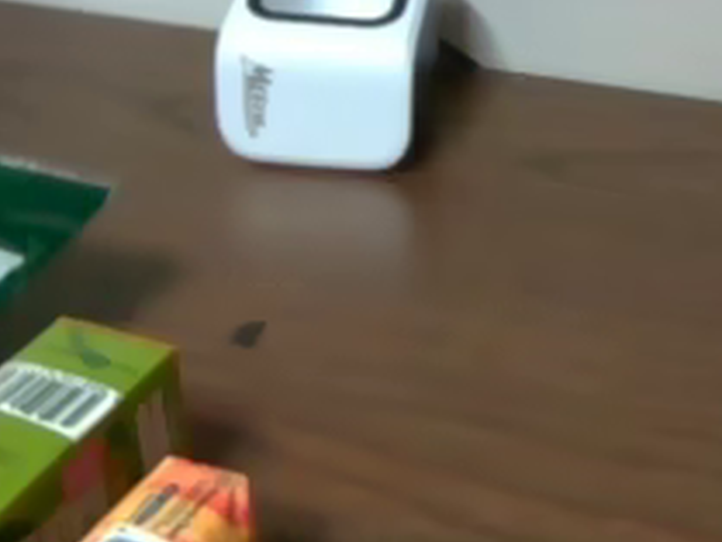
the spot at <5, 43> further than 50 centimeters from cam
Yes.
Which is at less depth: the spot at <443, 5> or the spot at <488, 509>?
spot at <488, 509>
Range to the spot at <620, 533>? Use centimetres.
32.3
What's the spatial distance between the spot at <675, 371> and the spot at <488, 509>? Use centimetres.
9.5
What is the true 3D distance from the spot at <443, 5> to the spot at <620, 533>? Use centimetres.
37.2
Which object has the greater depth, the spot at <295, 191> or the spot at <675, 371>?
spot at <295, 191>
